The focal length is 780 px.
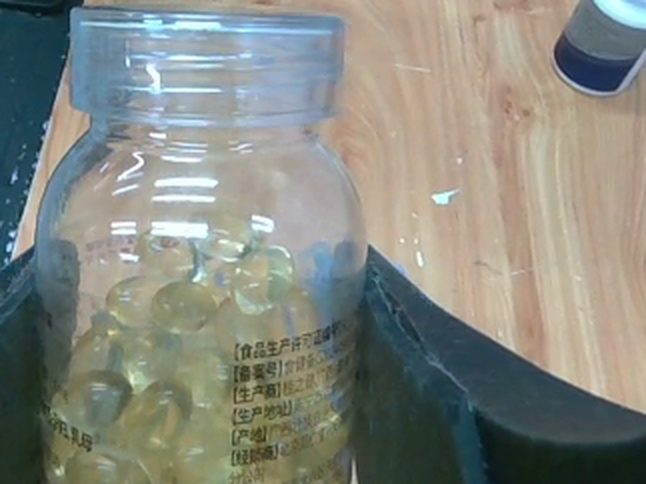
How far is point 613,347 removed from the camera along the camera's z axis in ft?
1.344

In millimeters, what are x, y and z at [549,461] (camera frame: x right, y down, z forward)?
(14, 14, 54)

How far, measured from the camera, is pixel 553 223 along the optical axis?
440 millimetres

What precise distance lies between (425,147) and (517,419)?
1.287ft

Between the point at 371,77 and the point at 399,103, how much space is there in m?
0.025

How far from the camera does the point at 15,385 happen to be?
0.107m

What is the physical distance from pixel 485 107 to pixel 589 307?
132 millimetres

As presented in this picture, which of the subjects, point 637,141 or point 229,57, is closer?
point 229,57

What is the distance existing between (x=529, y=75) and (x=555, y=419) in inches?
17.69

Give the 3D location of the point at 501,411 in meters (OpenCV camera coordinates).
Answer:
(0.016, 0.015, 0.075)

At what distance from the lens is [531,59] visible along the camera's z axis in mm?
498

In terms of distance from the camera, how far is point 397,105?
46.6 centimetres

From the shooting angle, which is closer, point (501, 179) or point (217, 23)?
point (217, 23)

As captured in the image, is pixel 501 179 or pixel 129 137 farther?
pixel 501 179

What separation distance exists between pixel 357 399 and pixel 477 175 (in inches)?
13.27

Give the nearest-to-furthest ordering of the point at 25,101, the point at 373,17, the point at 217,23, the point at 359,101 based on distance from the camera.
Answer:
the point at 217,23, the point at 25,101, the point at 359,101, the point at 373,17

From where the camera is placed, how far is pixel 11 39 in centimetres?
44.9

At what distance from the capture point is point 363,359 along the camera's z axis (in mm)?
121

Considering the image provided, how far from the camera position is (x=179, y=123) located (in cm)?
9.5

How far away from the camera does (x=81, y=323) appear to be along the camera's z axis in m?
0.101

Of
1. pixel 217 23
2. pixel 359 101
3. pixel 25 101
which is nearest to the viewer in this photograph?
pixel 217 23

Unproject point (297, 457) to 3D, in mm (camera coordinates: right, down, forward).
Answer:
(-4, 28, 106)

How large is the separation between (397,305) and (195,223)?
3.2 cm
